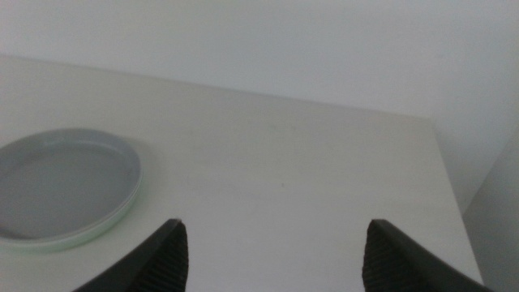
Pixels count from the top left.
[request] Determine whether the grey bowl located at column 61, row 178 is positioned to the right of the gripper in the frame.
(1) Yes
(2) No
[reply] 2
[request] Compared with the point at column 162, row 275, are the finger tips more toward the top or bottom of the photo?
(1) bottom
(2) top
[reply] 2
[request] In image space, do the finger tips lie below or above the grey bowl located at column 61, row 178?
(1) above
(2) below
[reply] 2
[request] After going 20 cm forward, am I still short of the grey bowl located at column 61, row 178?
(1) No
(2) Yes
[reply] 2
